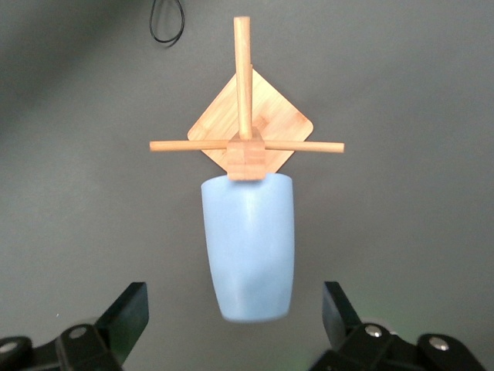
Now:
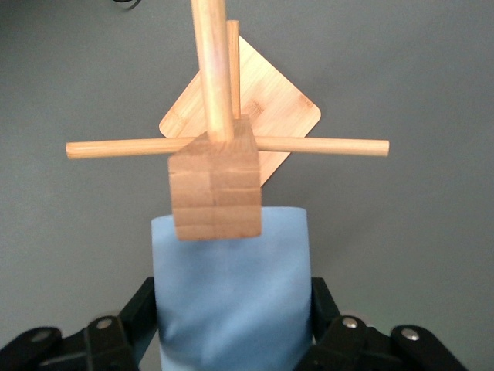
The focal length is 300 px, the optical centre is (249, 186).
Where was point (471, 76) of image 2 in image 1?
[431, 99]
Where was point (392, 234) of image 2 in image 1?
[372, 224]
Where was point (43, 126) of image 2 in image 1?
[98, 133]
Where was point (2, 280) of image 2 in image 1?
[57, 256]
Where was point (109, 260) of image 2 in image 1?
[143, 242]
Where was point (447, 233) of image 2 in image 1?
[417, 224]
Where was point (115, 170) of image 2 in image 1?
[151, 168]
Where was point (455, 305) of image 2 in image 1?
[426, 287]
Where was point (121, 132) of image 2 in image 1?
[157, 139]
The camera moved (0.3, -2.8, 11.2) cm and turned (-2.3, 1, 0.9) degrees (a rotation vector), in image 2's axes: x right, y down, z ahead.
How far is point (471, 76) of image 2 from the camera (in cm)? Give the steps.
Same point in image 1: (431, 99)
Lens distortion: small
Corrected for the turn = (431, 99) rotated by (2.3, -1, -0.9) degrees = (425, 84)
Shift in x = 425 - 471 = -46 px
Pixels from centre = 425 - 249 = 176 px
Depth = (focal length * move right - pixels from centre * move ahead) / shift = (300 * 0.3 - 176 * 11.2) / (-46) = (90 - 1971.2) / (-46) = -1881.2 / (-46) = 40.9 cm
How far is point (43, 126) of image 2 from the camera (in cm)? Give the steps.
Same point in image 1: (98, 133)
Lens distortion: small
Corrected for the turn = (98, 133) rotated by (2.3, -1, -0.9) degrees = (89, 122)
Shift in x = 89 - 43 = 46 px
Pixels from centre = 89 - 249 = -160 px
Depth = (focal length * move right - pixels from centre * move ahead) / shift = (300 * 0.3 - (-160) * 11.2) / 46 = (90 - (-1792)) / 46 = 1882 / 46 = 40.9 cm
